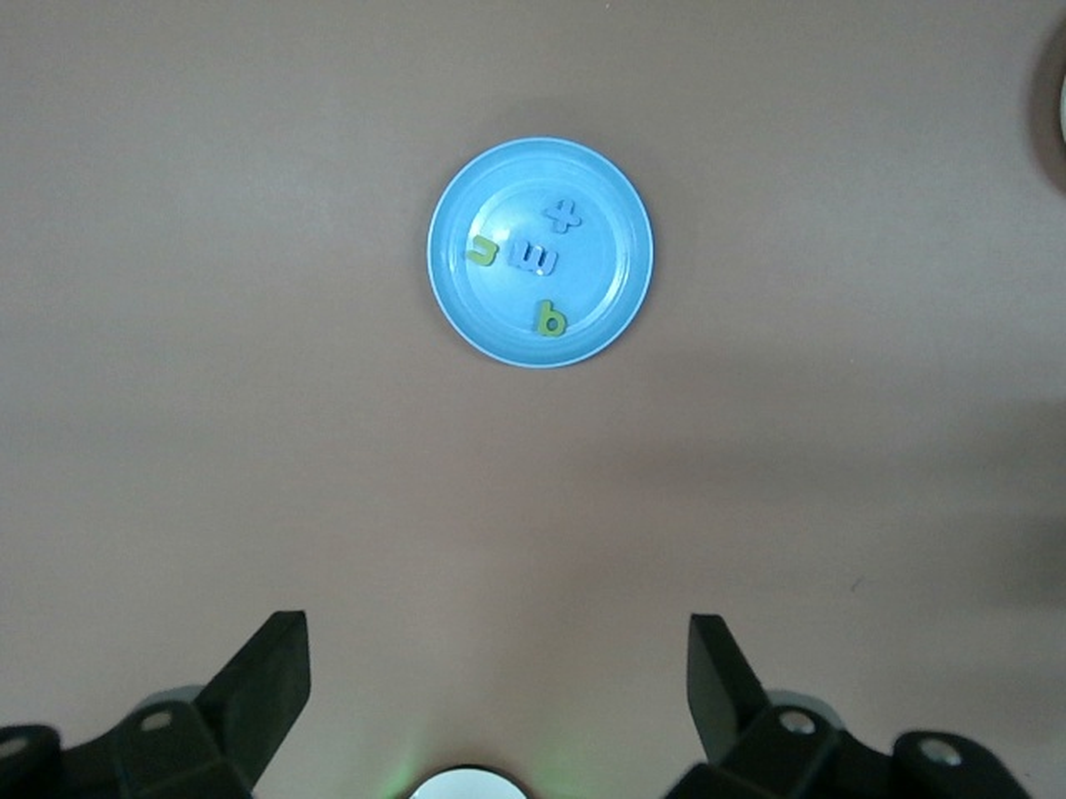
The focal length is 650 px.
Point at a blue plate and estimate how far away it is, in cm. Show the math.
Location: (538, 250)
Edge pixels: (540, 138), (540, 367)
Size in pixels = 367 - 138 = 229 px
Physical size: about 19.9 cm
Distance = focal length * physical size / size in pixels = 650 * 19.9 / 229 = 56.5 cm
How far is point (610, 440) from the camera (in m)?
0.631
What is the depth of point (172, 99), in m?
0.571
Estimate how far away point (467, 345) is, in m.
0.614
